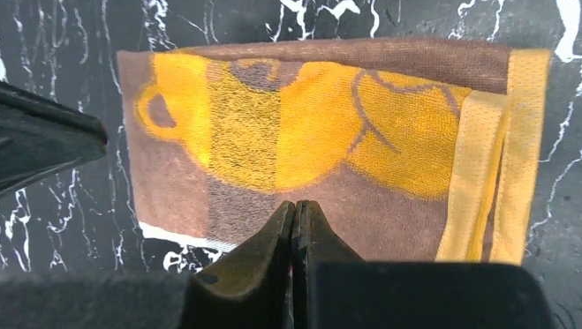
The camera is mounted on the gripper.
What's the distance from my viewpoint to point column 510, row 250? 18.4cm.
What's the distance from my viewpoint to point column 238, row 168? 24.1cm.
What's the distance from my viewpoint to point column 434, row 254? 19.4cm.
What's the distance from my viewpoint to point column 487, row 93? 16.4cm.
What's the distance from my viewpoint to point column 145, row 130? 26.6cm.
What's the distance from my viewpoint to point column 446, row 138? 17.4cm.
